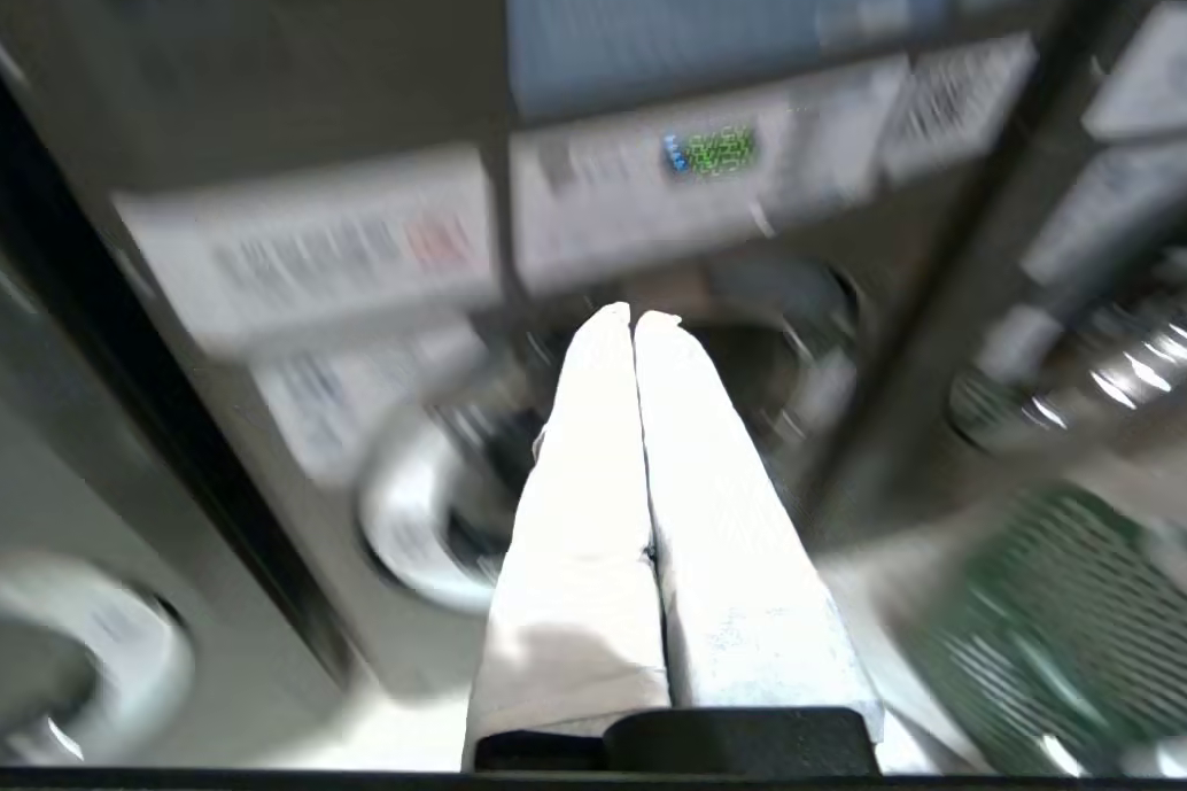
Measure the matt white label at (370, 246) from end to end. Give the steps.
True size ≈ 19.1 cm
Edge pixels: (156, 277), (493, 229)
Apparent size = √((493 − 156)² + (277 − 229)²) = 340 px
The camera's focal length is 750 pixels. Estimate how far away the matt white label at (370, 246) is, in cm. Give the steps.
Depth = focal length × true size / apparent size = 750 × 19.1 / 340 = 42.1 cm
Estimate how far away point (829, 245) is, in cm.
62.1
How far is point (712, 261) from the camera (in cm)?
57.0
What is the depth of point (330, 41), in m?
0.340
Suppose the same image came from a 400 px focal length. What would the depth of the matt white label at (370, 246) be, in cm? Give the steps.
Depth = focal length × true size / apparent size = 400 × 19.1 / 340 = 22.5 cm
